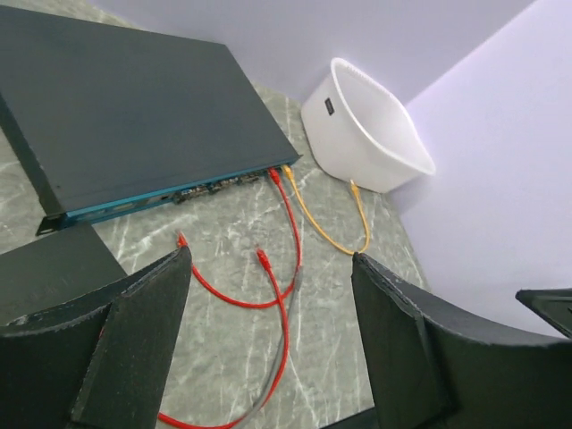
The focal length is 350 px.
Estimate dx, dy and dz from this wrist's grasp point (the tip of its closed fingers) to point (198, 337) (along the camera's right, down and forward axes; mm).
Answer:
(-98, 129, 274)

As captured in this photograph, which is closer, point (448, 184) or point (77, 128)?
point (77, 128)

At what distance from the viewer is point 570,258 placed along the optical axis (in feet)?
2.341

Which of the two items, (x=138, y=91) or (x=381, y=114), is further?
(x=381, y=114)

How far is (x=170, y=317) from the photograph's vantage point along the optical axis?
0.126 meters

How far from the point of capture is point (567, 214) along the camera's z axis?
0.726 m

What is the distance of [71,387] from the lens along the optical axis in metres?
0.068

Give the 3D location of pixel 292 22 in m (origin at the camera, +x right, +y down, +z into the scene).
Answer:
(0.017, -0.405, 0.725)

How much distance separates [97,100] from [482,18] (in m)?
0.880

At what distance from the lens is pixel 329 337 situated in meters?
0.566

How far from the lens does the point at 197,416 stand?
378 millimetres

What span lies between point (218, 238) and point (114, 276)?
0.571 ft

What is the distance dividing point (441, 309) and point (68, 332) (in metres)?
0.083

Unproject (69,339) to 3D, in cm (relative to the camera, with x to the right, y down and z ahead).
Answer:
(-4.2, 2.4, 6.7)

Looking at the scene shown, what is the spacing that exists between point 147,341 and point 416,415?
0.077m

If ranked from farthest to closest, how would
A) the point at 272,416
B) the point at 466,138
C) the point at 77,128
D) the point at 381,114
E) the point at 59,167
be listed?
the point at 381,114 > the point at 466,138 > the point at 272,416 > the point at 77,128 > the point at 59,167

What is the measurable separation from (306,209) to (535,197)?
0.526m

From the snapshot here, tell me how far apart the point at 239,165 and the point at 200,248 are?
0.507ft

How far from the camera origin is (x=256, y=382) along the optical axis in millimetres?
444

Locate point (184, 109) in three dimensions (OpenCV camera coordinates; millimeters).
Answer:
(-156, -167, 543)

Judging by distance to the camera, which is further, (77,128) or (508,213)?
(508,213)

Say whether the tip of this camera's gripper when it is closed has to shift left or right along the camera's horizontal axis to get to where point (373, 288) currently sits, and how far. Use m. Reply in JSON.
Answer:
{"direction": "right", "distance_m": 0.035}

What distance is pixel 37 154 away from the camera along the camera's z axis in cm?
36.2

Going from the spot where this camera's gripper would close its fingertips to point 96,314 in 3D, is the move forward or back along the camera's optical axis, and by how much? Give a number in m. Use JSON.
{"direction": "back", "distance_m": 0.069}

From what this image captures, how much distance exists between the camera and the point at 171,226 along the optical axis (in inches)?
18.74

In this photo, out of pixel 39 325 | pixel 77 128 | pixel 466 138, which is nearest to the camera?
pixel 39 325

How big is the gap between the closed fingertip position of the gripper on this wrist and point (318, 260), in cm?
50.3
